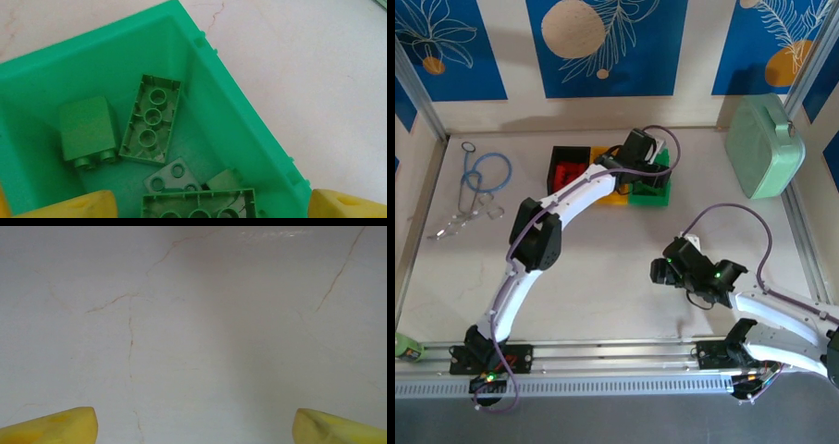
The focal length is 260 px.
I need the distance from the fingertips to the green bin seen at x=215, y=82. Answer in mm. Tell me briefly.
About 71 mm.
